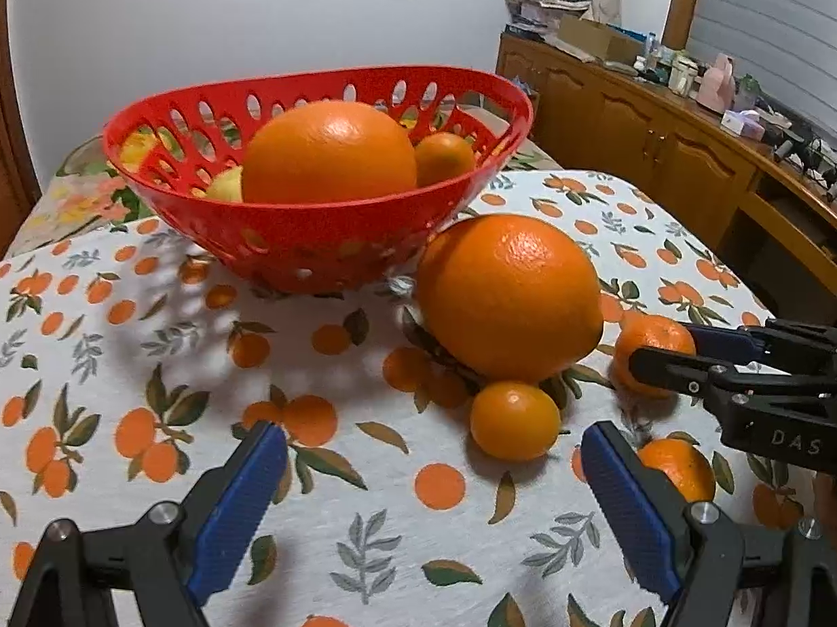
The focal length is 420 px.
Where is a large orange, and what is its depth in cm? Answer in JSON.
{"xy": [506, 288], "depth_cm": 15.6}
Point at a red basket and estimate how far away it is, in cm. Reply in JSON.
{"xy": [294, 249], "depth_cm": 16.2}
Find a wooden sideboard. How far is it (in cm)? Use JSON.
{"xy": [747, 205], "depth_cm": 97.8}
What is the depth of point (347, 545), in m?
0.14
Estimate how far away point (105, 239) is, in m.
0.25
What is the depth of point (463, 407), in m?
0.19
